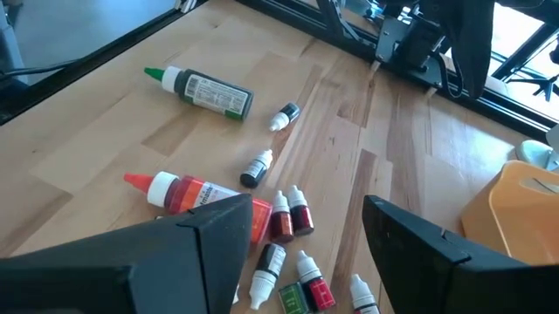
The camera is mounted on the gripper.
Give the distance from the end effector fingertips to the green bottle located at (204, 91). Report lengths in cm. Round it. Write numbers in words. Twenty-three centimetres.
